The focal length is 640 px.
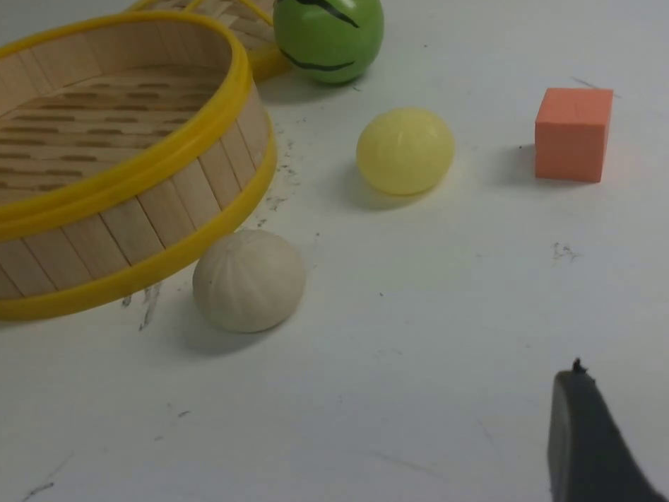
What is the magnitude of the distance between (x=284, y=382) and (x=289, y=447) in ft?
0.109

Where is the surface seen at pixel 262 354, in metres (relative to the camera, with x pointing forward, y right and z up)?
(0.303, -0.033, -0.048)

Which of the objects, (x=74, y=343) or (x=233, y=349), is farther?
(x=74, y=343)

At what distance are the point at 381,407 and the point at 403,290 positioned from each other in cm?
6.5

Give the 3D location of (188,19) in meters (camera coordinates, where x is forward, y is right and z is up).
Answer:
(0.440, -0.096, 0.153)

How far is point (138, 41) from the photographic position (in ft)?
1.537

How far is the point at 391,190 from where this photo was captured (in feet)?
1.159

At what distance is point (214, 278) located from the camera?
0.298m

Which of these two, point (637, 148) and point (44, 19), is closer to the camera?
point (637, 148)

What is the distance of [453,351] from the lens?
0.907 ft

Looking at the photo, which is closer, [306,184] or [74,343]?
[74,343]

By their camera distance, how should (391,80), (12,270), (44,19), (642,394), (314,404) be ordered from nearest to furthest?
(642,394), (314,404), (12,270), (391,80), (44,19)

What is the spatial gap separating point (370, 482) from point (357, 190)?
0.179m

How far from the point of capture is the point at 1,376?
0.334 m

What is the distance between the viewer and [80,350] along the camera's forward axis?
333mm

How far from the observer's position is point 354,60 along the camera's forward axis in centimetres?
43.6

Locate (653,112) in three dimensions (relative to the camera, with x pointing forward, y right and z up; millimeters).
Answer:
(360, 185, 81)

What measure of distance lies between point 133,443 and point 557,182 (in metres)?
0.244

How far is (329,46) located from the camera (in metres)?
0.423

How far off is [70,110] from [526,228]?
1.047 ft

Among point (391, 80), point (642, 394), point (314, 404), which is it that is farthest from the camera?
point (391, 80)

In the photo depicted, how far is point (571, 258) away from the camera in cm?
29.7

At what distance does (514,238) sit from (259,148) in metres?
0.158
